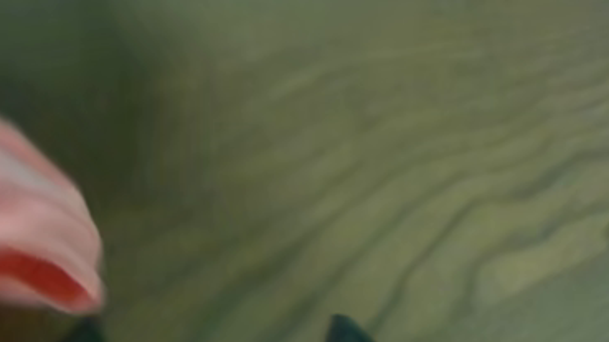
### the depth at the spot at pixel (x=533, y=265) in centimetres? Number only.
27.6

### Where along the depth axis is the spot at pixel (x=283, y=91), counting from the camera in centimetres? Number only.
22.5

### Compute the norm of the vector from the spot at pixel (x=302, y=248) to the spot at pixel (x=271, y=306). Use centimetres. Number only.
2.6

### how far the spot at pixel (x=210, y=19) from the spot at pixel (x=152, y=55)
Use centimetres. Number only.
3.2

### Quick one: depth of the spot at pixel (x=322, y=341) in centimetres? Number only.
20.6

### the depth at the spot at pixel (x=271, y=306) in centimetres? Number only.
19.9

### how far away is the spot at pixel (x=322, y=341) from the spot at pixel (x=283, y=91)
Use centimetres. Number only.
10.0

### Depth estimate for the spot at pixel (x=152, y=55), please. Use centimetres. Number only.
19.8

